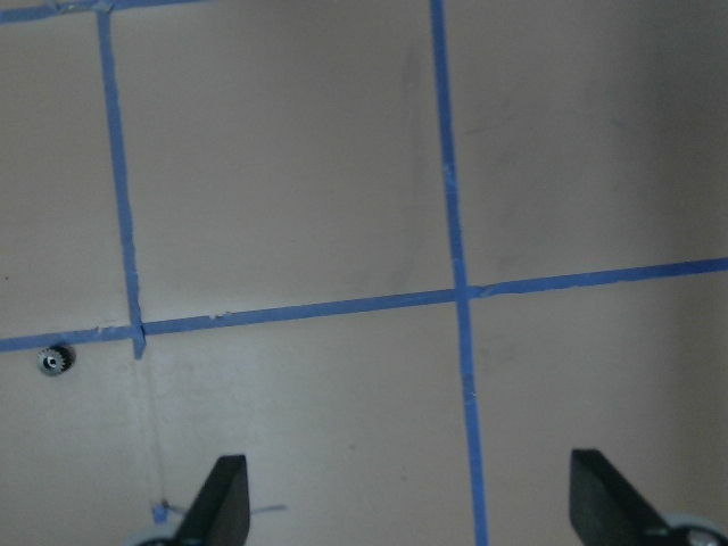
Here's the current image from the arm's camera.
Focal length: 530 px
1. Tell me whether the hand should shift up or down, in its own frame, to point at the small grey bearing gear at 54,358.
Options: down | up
down
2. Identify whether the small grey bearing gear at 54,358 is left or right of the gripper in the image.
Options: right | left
left
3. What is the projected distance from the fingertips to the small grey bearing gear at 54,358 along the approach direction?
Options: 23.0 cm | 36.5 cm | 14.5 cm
23.0 cm
